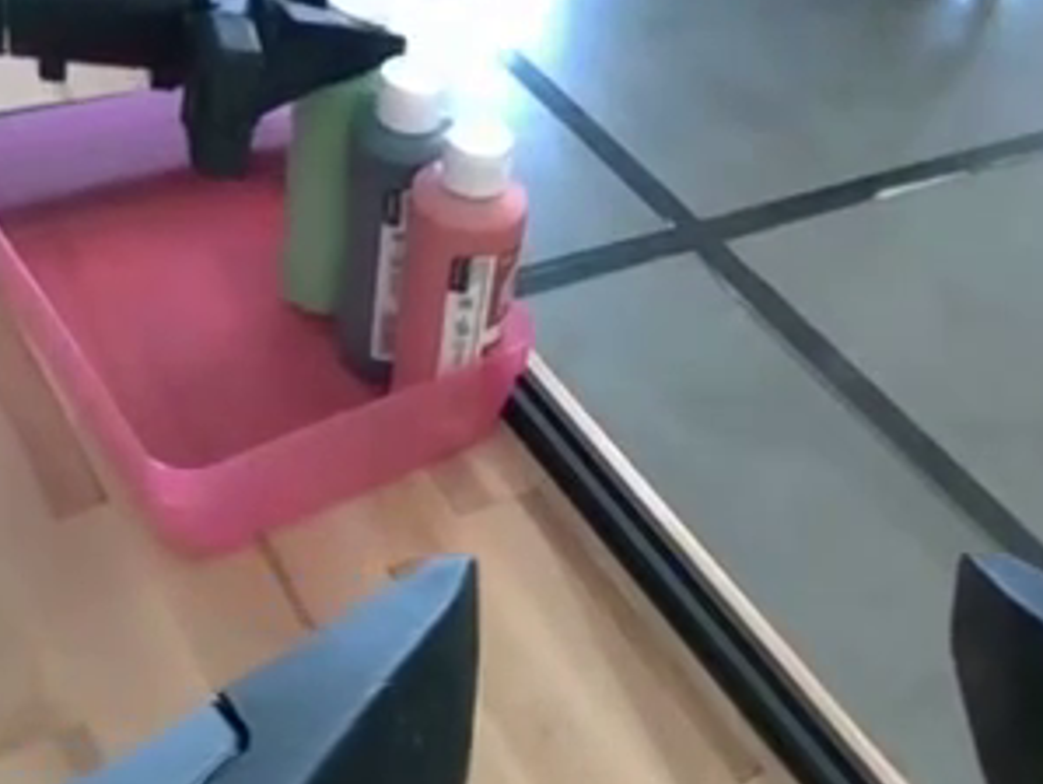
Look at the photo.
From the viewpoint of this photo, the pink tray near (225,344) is 57 cm away.
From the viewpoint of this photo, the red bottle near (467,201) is 47 cm away.
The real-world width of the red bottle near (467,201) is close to 5 cm.
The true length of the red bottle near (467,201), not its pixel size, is 11 cm.
